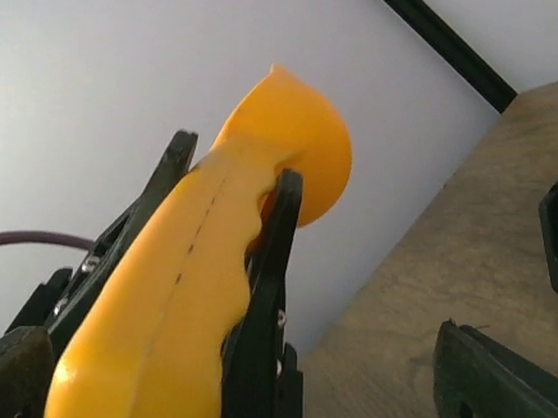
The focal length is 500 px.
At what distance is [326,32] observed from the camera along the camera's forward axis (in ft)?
2.543

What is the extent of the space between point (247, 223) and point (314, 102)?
0.263 ft

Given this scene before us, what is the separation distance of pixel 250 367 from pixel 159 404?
0.076m

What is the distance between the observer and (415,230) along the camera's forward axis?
713 mm

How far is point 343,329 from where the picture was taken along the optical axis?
67.0 cm

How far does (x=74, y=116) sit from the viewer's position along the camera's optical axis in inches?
27.07

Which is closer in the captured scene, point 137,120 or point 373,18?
point 137,120

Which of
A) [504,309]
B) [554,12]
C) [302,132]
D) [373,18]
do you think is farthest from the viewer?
[373,18]

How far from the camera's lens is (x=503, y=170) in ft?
2.090

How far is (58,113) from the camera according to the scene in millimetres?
682

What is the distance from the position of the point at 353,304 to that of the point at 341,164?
551 millimetres

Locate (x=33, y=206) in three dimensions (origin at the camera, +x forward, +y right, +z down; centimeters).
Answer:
(67.7, -34.6, -0.3)

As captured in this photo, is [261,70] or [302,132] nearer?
[302,132]

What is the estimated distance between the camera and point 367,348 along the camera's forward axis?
1.931 ft

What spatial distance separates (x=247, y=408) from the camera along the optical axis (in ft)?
0.456

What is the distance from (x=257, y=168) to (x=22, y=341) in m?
0.073

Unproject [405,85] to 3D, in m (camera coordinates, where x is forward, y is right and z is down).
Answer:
(0.805, 0.200, -0.199)

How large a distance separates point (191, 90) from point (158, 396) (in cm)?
70.3

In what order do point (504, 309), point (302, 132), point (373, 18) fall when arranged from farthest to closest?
point (373, 18), point (504, 309), point (302, 132)

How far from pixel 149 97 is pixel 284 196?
2.083 ft

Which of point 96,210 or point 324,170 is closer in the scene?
point 324,170

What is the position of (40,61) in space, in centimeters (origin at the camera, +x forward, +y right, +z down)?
(67.5, -34.2, -21.0)

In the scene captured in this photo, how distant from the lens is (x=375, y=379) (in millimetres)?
535
